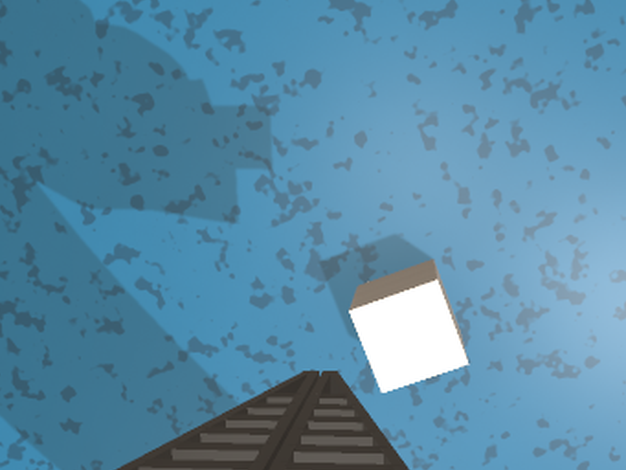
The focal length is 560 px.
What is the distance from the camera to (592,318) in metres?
0.190

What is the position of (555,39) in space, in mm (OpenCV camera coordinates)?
(80, -65, 176)

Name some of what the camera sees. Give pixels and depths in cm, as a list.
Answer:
- block [408, 325]: 17.2 cm

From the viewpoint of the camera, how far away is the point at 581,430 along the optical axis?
0.198 metres

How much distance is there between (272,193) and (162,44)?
62 millimetres

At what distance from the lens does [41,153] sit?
215mm

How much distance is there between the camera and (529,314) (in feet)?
0.636

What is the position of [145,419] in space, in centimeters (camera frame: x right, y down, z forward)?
(-6.3, 7.2, 22.7)

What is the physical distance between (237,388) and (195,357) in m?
0.020

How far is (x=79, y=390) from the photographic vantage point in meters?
0.230

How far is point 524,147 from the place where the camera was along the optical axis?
18.4 cm

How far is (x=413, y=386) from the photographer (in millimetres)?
206

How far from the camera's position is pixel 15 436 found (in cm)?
23.8

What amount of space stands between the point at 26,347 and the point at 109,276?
0.045 meters
